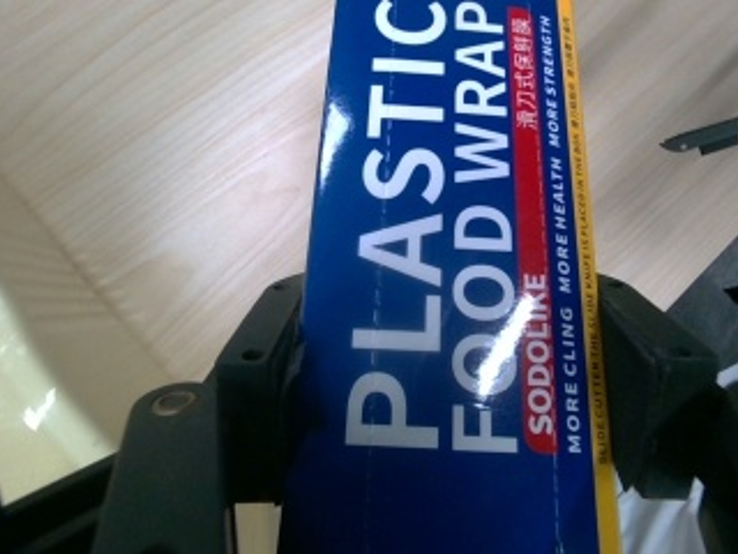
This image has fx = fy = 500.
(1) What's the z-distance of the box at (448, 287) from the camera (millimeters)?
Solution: 89 millimeters.
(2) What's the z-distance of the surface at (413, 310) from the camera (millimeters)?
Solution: 88 millimeters.
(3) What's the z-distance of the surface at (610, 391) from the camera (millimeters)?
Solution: 83 millimeters.
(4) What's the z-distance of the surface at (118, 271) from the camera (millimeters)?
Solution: 300 millimeters.
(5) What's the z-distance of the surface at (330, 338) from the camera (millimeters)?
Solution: 87 millimeters.
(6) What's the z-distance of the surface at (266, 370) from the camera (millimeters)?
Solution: 72 millimeters.
